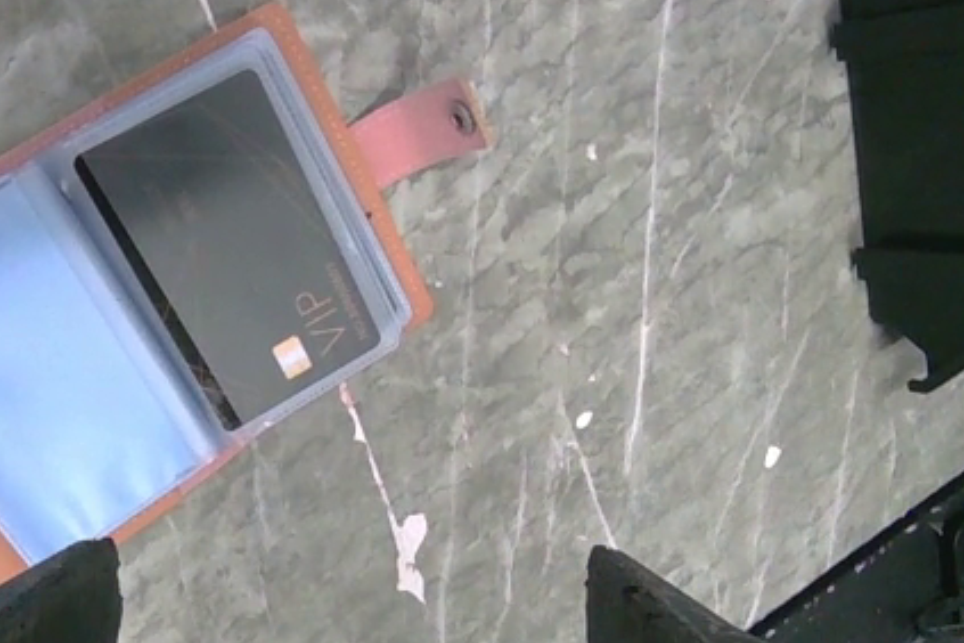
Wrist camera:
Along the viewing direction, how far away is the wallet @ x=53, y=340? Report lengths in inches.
Depth: 10.2 in.
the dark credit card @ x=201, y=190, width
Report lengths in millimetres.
53 mm
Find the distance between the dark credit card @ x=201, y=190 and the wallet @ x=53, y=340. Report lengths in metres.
The distance is about 0.056 m.
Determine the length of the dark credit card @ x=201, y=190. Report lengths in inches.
Approximately 3.3 in.
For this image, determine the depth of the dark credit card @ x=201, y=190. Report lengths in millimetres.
The dark credit card @ x=201, y=190 sits about 262 mm away.
